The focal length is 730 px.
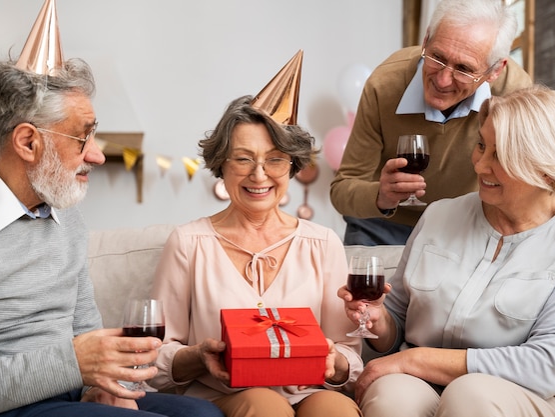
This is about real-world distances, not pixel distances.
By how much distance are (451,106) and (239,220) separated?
0.94 m

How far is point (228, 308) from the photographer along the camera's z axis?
213 centimetres

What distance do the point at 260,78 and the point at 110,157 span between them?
1.42m

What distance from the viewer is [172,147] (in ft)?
19.9

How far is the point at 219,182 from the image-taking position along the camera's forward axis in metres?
6.00

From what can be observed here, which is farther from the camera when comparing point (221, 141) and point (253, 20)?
point (253, 20)

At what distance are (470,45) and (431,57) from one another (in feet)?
0.44

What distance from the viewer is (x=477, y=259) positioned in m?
2.09

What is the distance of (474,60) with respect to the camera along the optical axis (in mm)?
2481

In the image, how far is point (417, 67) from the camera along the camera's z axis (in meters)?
2.79

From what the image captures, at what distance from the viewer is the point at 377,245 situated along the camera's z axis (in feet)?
9.77

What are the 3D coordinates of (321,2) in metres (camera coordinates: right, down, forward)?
(0.38, -1.76, 6.24)

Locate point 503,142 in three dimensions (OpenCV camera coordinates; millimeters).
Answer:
(611, -178, 1973)

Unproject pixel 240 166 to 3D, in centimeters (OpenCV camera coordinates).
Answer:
(-11, -13, 222)

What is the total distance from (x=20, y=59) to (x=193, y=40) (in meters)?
4.37

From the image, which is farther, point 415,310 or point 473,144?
point 473,144

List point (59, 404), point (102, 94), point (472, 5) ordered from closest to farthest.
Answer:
point (59, 404) < point (472, 5) < point (102, 94)

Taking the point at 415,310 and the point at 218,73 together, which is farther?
the point at 218,73

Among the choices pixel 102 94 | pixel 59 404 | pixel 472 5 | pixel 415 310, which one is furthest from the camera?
pixel 102 94

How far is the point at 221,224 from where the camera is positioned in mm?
2281

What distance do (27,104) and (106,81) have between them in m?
4.14

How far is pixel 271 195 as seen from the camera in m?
2.23

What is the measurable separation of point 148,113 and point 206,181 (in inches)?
29.1
